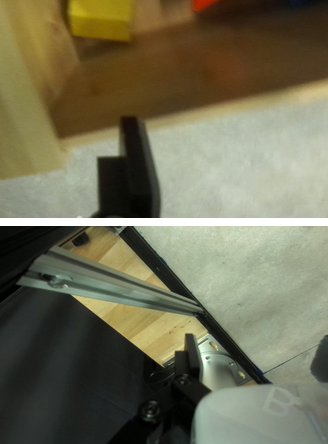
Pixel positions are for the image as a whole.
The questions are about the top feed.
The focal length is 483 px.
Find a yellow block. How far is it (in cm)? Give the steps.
Pixel: (101, 9)
Opposite edges: (67, 5), (134, 12)
Apparent size = sqrt((134 - 67)^2 + (12 - 5)^2) = 67 px
Actual size: about 4.2 cm
Depth = focal length * actual size / apparent size = 483 * 4.2 / 67 = 30.3 cm
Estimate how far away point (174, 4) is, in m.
0.33
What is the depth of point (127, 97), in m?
0.26
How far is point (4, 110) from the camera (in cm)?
22.3
